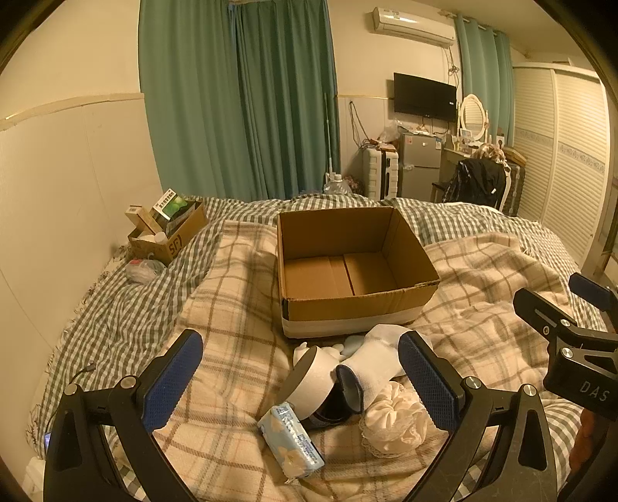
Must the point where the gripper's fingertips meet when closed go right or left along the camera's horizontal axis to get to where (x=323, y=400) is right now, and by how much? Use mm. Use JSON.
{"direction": "right", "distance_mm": 22}

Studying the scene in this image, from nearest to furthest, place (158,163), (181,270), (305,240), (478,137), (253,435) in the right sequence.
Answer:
(253,435) < (305,240) < (181,270) < (158,163) < (478,137)

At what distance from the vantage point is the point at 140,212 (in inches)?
19.07

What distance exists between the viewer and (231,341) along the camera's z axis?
0.995ft

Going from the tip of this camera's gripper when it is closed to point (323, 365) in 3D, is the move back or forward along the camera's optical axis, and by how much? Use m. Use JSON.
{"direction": "forward", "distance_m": 0.085}

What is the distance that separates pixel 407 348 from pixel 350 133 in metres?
2.430

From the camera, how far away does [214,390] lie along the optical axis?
23.0 cm

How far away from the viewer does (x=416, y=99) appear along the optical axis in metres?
1.714

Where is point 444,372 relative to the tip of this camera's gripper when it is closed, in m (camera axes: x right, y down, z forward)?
(0.052, 0.004, -0.063)

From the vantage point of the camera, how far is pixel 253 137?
2100 millimetres

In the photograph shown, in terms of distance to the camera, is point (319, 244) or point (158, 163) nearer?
point (319, 244)

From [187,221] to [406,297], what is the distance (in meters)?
0.548

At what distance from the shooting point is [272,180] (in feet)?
7.968

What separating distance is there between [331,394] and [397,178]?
2.051 meters

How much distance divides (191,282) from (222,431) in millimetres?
308

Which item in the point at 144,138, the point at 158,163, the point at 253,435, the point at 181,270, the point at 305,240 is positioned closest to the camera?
the point at 253,435

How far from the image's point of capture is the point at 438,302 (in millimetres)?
358

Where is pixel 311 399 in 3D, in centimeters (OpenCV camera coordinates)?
(1.1, 12.7, 19.6)

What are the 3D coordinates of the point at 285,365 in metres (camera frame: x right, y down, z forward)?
(-0.019, 0.131, 0.288)

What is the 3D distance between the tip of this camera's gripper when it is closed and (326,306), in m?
0.149

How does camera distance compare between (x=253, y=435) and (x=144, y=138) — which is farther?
(x=144, y=138)

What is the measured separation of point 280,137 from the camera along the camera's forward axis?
2.176 meters

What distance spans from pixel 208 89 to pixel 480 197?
1.936 meters

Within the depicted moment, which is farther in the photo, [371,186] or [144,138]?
[371,186]

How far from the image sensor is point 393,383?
223mm

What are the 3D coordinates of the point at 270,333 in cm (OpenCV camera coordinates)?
(-4.0, 9.6, 31.6)

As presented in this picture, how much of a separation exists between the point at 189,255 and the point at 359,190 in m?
1.927
